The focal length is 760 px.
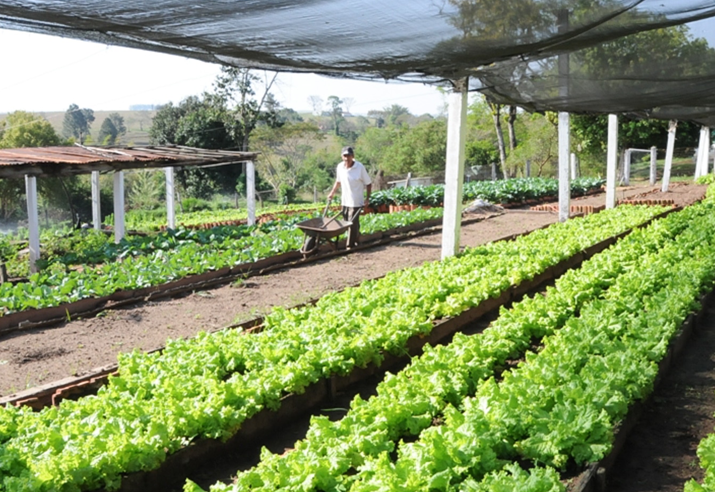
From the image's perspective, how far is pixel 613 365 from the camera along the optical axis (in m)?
5.13

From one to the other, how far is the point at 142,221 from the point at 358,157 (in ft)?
148

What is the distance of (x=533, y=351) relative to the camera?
7270 millimetres

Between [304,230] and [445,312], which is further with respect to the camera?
[304,230]

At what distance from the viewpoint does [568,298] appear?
308 inches

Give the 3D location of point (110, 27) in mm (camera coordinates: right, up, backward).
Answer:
(-1643, 1458, -5199)

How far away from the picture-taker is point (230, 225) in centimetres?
2086

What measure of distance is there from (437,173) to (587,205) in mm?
28300

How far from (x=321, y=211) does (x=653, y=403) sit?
59.2 ft

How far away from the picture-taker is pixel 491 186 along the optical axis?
29771 mm

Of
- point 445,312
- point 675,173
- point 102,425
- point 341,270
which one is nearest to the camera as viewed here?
point 102,425

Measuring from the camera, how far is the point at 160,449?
4.56 metres

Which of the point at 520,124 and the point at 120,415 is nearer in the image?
the point at 120,415

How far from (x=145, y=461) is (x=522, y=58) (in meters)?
5.75

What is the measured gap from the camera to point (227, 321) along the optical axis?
29.1 feet

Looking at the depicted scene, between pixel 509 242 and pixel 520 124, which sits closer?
pixel 509 242

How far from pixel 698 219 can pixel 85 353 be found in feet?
36.5

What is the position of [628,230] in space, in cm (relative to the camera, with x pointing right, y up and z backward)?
(530, 32, -1448)

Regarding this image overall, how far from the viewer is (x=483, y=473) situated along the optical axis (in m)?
4.03

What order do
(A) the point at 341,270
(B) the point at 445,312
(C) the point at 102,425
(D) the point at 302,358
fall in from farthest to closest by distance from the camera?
(A) the point at 341,270 > (B) the point at 445,312 > (D) the point at 302,358 > (C) the point at 102,425

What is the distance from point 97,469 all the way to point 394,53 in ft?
14.5

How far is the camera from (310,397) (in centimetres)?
593

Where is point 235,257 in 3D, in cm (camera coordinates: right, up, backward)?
(-196, -18, -1242)
